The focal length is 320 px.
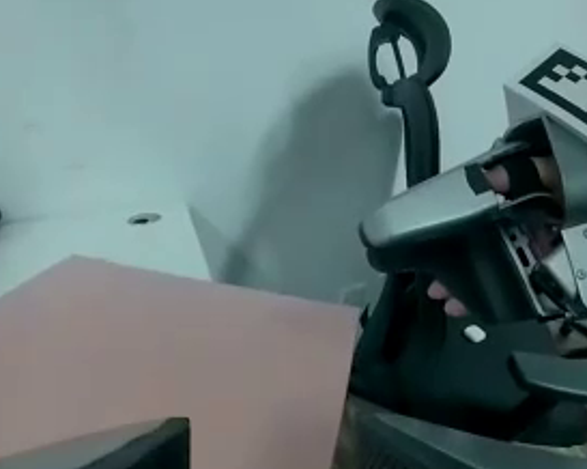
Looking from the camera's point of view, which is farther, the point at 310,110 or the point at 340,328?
the point at 310,110

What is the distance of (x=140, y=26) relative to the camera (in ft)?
1.83

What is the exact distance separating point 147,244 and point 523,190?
0.51 metres

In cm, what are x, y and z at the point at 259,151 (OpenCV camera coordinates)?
(-8.1, -19.8, 75.6)

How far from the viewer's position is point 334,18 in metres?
0.70

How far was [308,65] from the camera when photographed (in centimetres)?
72.2

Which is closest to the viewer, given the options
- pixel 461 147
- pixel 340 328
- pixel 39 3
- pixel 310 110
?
pixel 340 328

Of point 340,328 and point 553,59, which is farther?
point 340,328

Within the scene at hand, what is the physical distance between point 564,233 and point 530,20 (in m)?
1.28

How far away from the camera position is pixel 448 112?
35.36 inches

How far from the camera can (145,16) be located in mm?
553

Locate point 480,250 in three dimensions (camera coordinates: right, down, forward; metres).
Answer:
(0.131, 0.010, 0.210)

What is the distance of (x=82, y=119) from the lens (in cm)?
57.8

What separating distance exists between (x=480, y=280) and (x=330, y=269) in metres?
0.77

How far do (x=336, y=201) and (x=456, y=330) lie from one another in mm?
462

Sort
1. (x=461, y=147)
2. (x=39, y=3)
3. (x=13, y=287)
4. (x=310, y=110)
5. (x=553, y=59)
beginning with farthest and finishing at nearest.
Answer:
(x=461, y=147) > (x=310, y=110) > (x=39, y=3) > (x=13, y=287) > (x=553, y=59)

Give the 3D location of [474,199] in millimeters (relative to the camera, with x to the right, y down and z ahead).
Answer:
(93, -19, 155)

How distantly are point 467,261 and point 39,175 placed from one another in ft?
2.52

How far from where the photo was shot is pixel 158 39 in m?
0.58

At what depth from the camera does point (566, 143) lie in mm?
139

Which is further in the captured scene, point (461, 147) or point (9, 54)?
point (461, 147)

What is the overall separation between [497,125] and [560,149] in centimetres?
107.9

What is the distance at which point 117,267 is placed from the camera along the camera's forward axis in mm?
302
